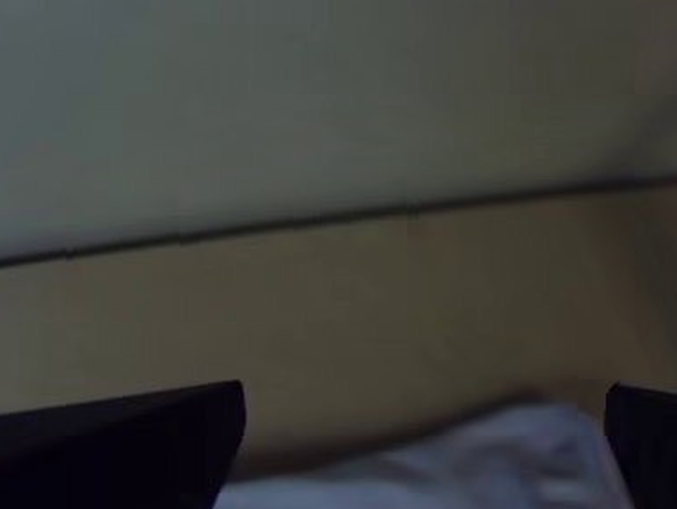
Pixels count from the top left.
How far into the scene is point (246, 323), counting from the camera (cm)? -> Roughly 45.1cm.
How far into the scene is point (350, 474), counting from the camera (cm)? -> Estimated at 39.9cm.
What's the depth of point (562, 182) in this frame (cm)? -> 56.2cm from the camera.
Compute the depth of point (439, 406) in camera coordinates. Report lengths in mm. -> About 435mm from the camera.
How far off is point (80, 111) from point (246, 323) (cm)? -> I get 19.2cm.
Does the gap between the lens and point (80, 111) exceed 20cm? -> Yes
